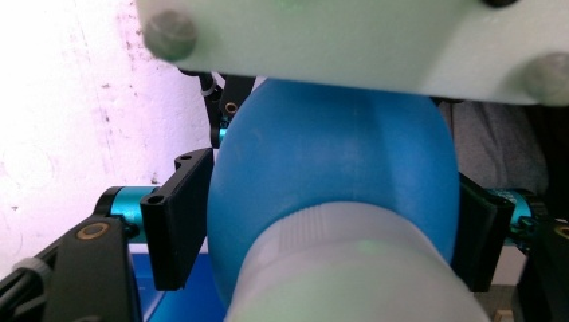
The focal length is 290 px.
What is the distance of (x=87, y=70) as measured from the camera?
0.271 metres

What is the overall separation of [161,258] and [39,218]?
33.2 cm

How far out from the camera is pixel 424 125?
6.8cm

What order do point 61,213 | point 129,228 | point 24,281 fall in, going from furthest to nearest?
point 61,213, point 129,228, point 24,281

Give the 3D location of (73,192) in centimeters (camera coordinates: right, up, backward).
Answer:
(-22.4, -3.3, -30.6)

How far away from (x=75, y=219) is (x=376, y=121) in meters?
0.359

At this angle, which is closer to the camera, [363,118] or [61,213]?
[363,118]

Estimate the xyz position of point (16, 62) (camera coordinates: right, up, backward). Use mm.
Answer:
(-248, 91, -268)

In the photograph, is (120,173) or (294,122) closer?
(294,122)

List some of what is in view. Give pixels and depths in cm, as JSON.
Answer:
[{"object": "blue bottle", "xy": [336, 167], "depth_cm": 6.2}, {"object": "pale ribbed collar", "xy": [348, 262], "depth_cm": 4.5}]

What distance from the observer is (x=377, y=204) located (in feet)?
0.206

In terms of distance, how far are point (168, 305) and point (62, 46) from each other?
0.832ft

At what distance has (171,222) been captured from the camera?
0.078m

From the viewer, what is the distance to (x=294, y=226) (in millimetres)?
58

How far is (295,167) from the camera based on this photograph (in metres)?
0.063

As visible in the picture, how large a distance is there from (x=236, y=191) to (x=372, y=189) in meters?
0.030

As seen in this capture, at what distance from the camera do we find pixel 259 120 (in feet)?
0.225

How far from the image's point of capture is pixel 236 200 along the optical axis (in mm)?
67
